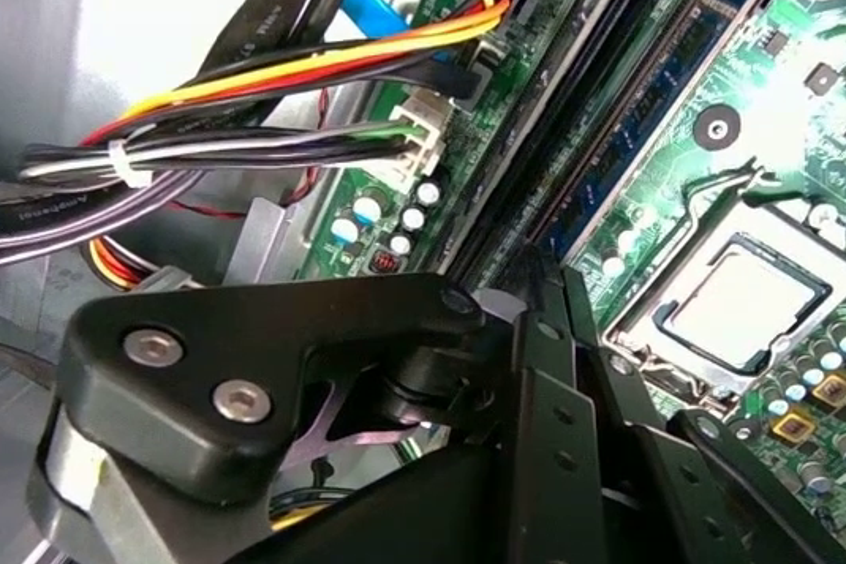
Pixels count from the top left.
Question: Judging by the image, how wide do you think the square silver processor seen at (x=756, y=280) is?
1. 76 mm
2. 54 mm
Answer: 2.

